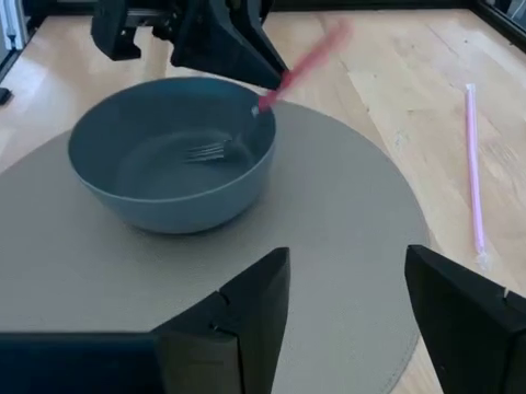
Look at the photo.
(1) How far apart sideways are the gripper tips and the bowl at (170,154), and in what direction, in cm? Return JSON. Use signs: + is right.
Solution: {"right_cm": -15.3}
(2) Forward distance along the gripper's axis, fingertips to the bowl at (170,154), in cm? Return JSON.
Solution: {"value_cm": 25.0}
